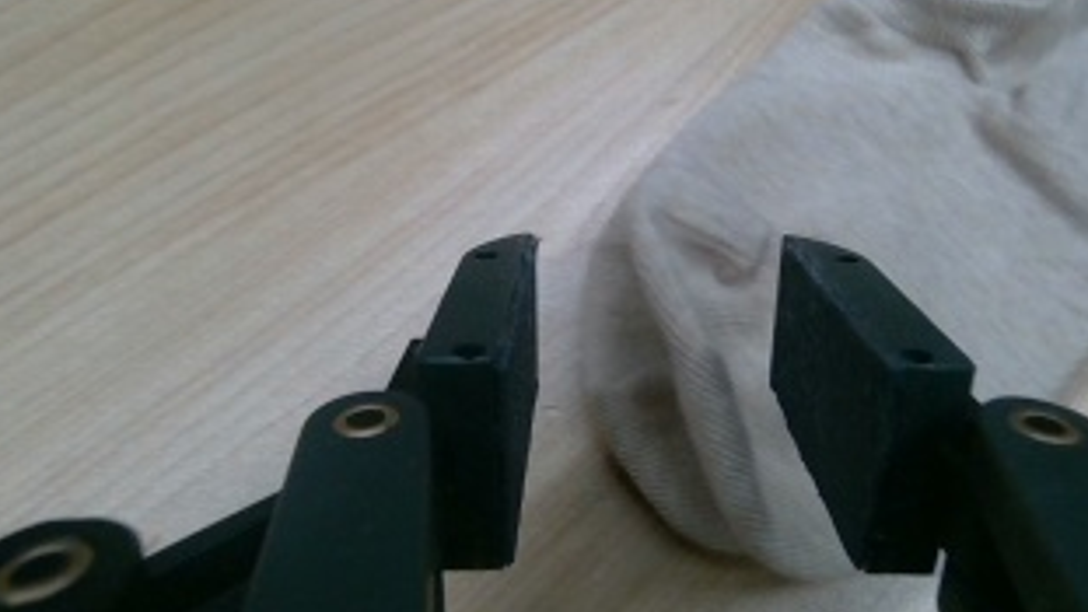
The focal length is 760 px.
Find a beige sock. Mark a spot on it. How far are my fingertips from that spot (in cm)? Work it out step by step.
Where the fingertips would meet: at (649, 306), depth: about 11.4 cm
Beige sock: at (977, 131), depth: about 16.3 cm
Forward = object depth - fingertip depth = 16.3 - 11.4 = 4.9 cm
Right of the fingertips: about 7.5 cm
Down from the fingertips: about -3.4 cm
Distance = sqrt(forward^2 + right^2 + down^2) = sqrt(4.9^2 + 7.5^2 + (-3.4)^2) = 9.6 cm
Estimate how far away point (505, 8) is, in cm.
18.4
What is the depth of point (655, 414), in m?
0.126
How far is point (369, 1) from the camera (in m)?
0.183
